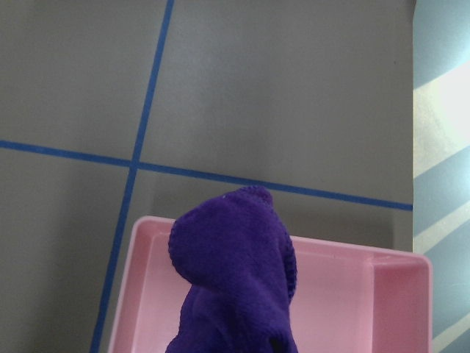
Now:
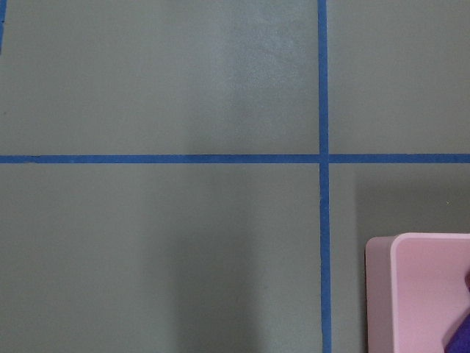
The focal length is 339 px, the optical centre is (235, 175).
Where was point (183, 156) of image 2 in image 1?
[13, 143]
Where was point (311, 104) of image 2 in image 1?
[133, 120]
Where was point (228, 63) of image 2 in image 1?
[72, 75]
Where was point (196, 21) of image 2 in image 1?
[53, 37]
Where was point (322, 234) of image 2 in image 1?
[118, 225]
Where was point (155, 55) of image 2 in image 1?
[10, 55]
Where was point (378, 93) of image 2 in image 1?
[187, 123]
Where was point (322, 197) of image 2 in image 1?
[125, 195]
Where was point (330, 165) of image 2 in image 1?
[137, 169]
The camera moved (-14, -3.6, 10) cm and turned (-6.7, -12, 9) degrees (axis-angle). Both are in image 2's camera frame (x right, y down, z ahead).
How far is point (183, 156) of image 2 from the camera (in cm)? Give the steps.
Match in image 1: (13, 143)
Lens distortion: small
With the camera's turn undone = (13, 143) rotated by (6.7, 12, -9) degrees = (96, 135)
Shift in x = 96 - 183 = -87 px
Pixels from centre = 96 - 235 = -139 px
Depth = (focal length * move right - pixels from centre * move ahead) / shift = (339 * (-14) - (-139) * 10) / (-87) = (-4746 - (-1390)) / (-87) = -3356 / (-87) = 38.6 cm
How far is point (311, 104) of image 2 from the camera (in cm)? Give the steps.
Match in image 1: (133, 120)
Lens distortion: small
With the camera's turn undone = (133, 120) rotated by (6.7, 12, -9) degrees = (195, 93)
Shift in x = 195 - 311 = -116 px
Pixels from centre = 195 - 235 = -40 px
Depth = (focal length * move right - pixels from centre * move ahead) / shift = (339 * (-14) - (-40) * 10) / (-116) = (-4746 - (-400)) / (-116) = -4346 / (-116) = 37.5 cm
